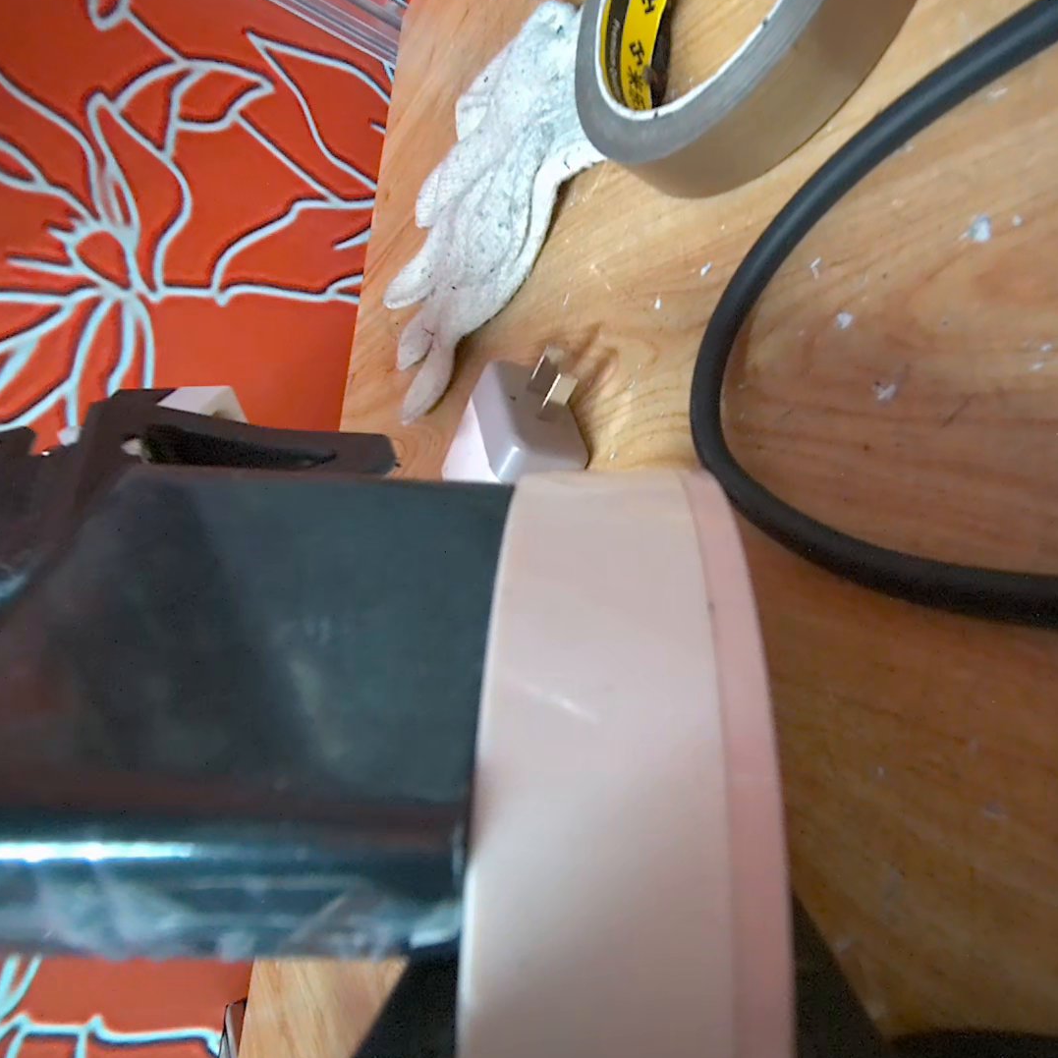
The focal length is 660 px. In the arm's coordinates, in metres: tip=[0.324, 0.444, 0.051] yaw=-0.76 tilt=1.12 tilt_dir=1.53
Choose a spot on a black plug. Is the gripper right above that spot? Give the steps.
Black plug: at (187, 698)
Going straight down, the gripper lands at: (622, 873)
Offset right in the picture ≈ -0.009 m
Offset up in the picture ≈ 0.022 m
Picture right, in the arm's axes = (cos(yaw), sin(yaw)) = (cos(-0.76), sin(-0.76)) = (0.725, -0.689)
Picture up, in the arm's axes = (-sin(yaw), cos(yaw)) = (0.689, 0.725)
Move = offset right × picture right + offset up × picture up = -0.009 × (0.725, -0.689) + 0.022 × (0.689, 0.725) = (0.009, 0.022) m
Target = tip + move = (0.324, 0.444) + (0.009, 0.022) = (0.333, 0.466) m
Length of the move = √(0.009² + 0.022²) = 0.024 m
Lined up (within 0.02 m)? 0.024 ≥ 0.02, so no
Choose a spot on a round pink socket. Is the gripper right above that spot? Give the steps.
Round pink socket: at (613, 687)
Going straight down, the gripper lands at: (622, 873)
Offset right in the picture ≈ 0.023 m
Offset up in the picture ≈ 0.024 m
Picture right, in the arm's axes = (cos(yaw), sin(yaw)) = (cos(-0.76), sin(-0.76)) = (0.725, -0.689)
Picture up, in the arm's axes = (-sin(yaw), cos(yaw)) = (0.689, 0.725)
Move = offset right × picture right + offset up × picture up = 0.023 × (0.725, -0.689) + 0.024 × (0.689, 0.725) = (0.033, 0.002) m
Target = tip + move = (0.324, 0.444) + (0.033, 0.002) = (0.357, 0.446) m
Length of the move = √(0.033² + 0.002²) = 0.033 m
Lined up (within 0.02 m)? 0.033 ≥ 0.02, so no
